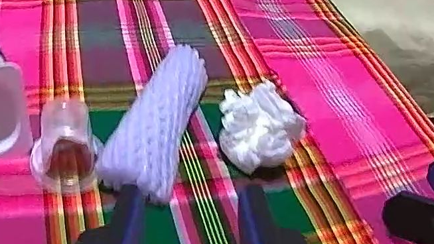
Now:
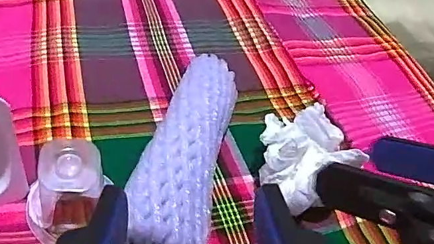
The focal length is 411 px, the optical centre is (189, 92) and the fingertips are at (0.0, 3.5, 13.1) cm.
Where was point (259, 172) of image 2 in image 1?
[220, 136]
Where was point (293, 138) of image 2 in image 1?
[244, 105]
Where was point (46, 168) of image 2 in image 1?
[48, 127]
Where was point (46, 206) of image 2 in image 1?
[46, 157]
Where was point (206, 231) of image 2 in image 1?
[172, 178]
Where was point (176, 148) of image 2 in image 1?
[149, 111]
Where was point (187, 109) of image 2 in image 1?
[161, 84]
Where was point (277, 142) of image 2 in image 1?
[232, 110]
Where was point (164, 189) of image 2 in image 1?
[137, 141]
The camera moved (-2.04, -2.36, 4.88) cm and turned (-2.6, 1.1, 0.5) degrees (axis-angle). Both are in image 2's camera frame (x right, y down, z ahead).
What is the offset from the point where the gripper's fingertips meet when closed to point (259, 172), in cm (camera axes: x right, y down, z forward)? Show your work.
In image 1: (220, 136)
Lens distortion: small
Corrected for the turn = (220, 136) rotated by (2.6, -1.1, -0.5) degrees = (212, 117)
Disparity in y = 117 − 172 = -55 px
Pixels from centre = 117 − 92 = 25 px
Depth = (focal length × move down − pixels from centre × move ahead) / disparity = (411 × (-2.36) − 25 × 4.88) / (-55) = (-969.96 − 122) / (-55) = -1091.96 / (-55) = 19.9 cm
Right of the camera = (x − centre x) × depth / focal length = (259 − 189) × 19.9 / 411 = 3.4 cm
Down from the camera = (y − centre y) × depth / focal length = (172 − 92) × 19.9 / 411 = 3.9 cm
From the fingertips = (right, down, depth) − fingertips = (3.4, 3.9, 19.9) − (0.0, 3.5, 13.1) = (3.4, 0.4, 6.8) cm
Would the fingertips close on that exact spot? no
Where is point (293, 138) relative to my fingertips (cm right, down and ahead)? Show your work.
In image 1: (244, 105)
Lens distortion: small
Corrected for the turn = (244, 105) rotated by (2.6, -1.1, -0.5) degrees = (236, 86)
Disparity in x = 236 − 293 = -57 px
Pixels from centre = 236 − 189 = 47 px
Depth = (focal length × move right − pixels from centre × move ahead) / disparity = (411 × (-2.04) − 47 × 4.88) / (-57) = (-838.44 − 229.36) / (-57) = -1067.8 / (-57) = 18.7 cm
Right of the camera ≈ 4.9 cm
Down from the camera ≈ 2.2 cm
From the fingertips = (right, down, depth) − fingertips = (4.9, 2.2, 18.7) − (0.0, 3.5, 13.1) = (4.9, -1.3, 5.6) cm
Would the fingertips close on that exact spot? no
